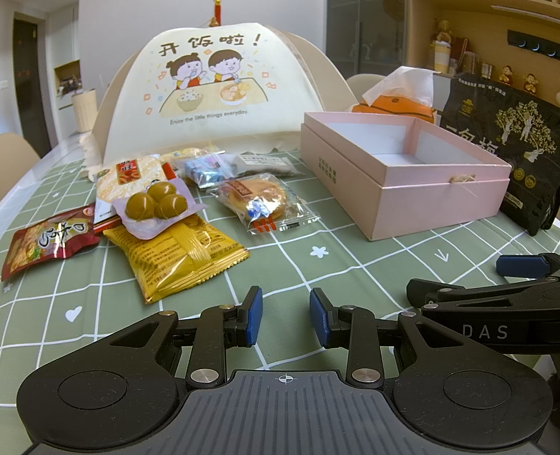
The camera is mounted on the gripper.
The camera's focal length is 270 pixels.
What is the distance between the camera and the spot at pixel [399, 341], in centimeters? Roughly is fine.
9 cm

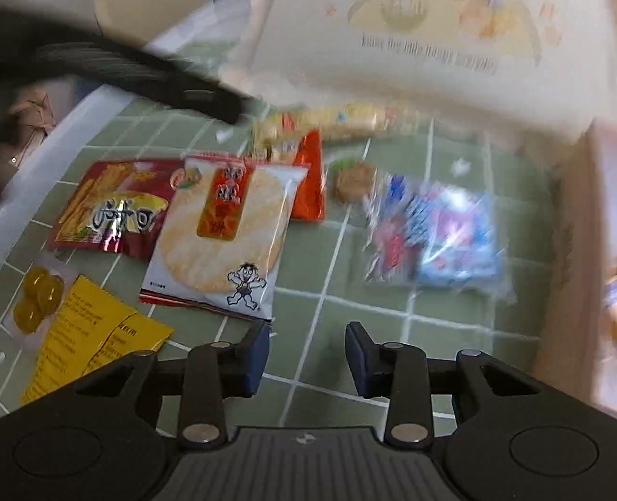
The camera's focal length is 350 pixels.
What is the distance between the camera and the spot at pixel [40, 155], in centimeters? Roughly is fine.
32 cm

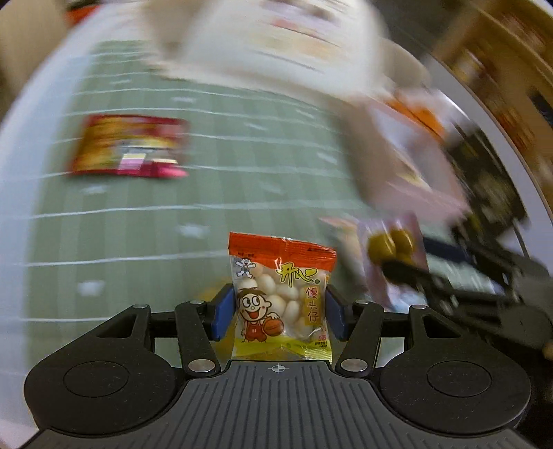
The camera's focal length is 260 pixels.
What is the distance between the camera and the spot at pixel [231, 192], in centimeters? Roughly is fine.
27 cm

